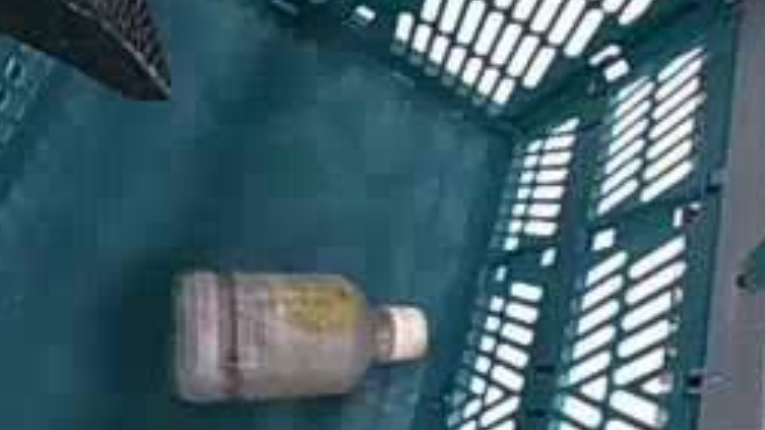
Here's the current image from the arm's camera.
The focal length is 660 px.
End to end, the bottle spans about 14cm.
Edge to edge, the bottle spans 7cm.
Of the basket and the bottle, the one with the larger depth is the basket.
